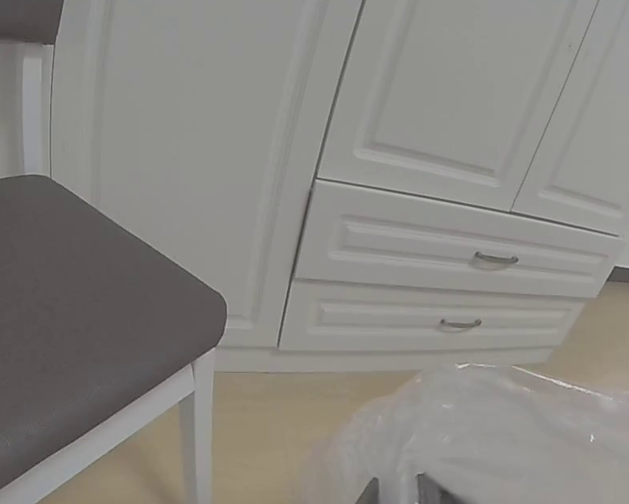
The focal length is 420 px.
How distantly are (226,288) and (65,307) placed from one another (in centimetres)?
44.1

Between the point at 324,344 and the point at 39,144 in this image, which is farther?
the point at 324,344

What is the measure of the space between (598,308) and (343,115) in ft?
4.882

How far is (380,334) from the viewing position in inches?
34.21

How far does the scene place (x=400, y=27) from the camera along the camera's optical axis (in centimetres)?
55.8

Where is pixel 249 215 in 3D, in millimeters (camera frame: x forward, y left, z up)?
(679, 105, 59)

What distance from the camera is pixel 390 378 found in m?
0.938

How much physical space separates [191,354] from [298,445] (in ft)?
1.656

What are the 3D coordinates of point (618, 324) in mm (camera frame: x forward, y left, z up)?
(1383, -1221, -298)

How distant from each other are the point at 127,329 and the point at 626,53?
90.3cm

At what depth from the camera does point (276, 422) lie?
773mm

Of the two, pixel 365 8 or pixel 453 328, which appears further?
pixel 453 328

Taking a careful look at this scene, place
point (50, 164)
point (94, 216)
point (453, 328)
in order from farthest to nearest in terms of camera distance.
point (453, 328), point (50, 164), point (94, 216)

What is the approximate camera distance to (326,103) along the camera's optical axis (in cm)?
60.5

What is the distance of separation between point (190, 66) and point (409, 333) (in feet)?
2.170

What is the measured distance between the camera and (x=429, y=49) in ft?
1.902

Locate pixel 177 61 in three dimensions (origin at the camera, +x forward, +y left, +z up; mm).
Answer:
(541, 193, 254)

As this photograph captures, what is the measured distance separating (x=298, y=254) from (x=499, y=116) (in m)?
0.426

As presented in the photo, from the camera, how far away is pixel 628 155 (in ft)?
2.413

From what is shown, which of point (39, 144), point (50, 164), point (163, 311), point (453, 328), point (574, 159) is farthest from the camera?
point (453, 328)

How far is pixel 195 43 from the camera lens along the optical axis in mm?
533

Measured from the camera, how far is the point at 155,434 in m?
0.698

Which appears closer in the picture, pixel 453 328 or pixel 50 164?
pixel 50 164
